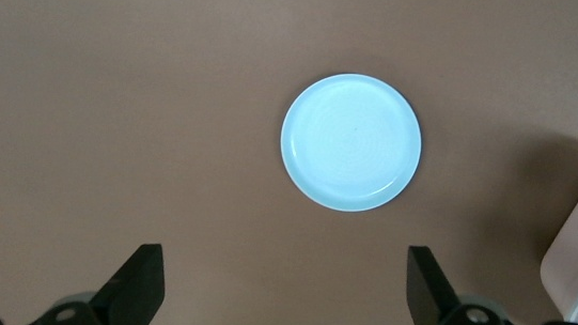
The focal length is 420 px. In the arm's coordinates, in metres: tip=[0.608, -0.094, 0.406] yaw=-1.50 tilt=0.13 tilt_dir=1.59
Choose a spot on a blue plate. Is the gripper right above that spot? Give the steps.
Blue plate: pixel (352, 142)
Where the gripper would land: (342, 133)
Gap right in the picture ≈ 0.013 m
Gap up in the picture ≈ -0.012 m
Picture right, in the arm's axes = (cos(yaw), sin(yaw)) = (cos(-1.50), sin(-1.50)) = (0.071, -0.997)
Picture up, in the arm's axes = (-sin(yaw), cos(yaw)) = (0.997, 0.071)
Move = gap right × picture right + gap up × picture up = 0.013 × (0.071, -0.997) + (-0.012) × (0.997, 0.071) = (-0.011, -0.014) m
New position = tip + move = (0.608, -0.094) + (-0.011, -0.014) = (0.597, -0.108) m
Distance to move = √((-0.011)² + (-0.014)²) = 0.018 m
Lined up (within 0.02 m)? 0.018 < 0.02, so yes
